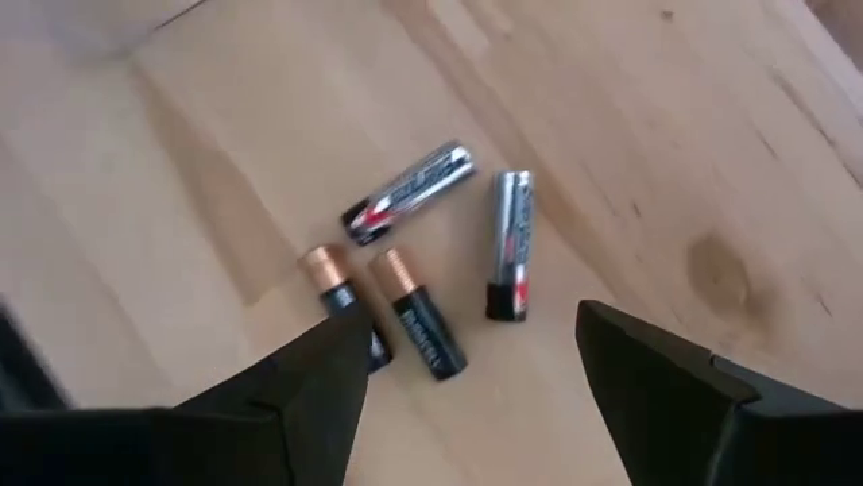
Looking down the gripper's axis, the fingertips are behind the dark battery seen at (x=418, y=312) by 4cm.
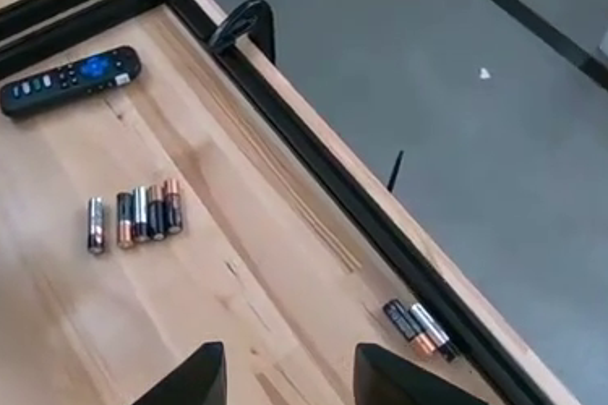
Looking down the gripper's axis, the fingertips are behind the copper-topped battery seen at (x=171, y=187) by 36cm.
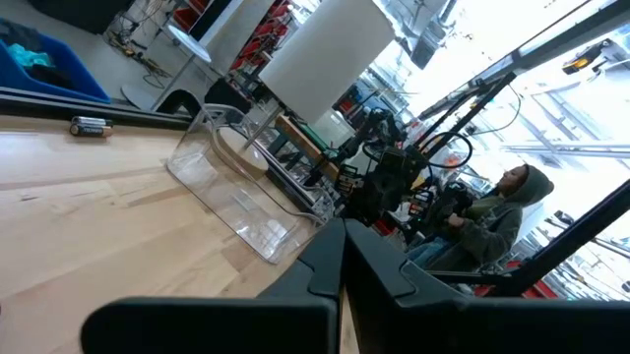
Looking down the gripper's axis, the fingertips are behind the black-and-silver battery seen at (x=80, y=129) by 27cm.
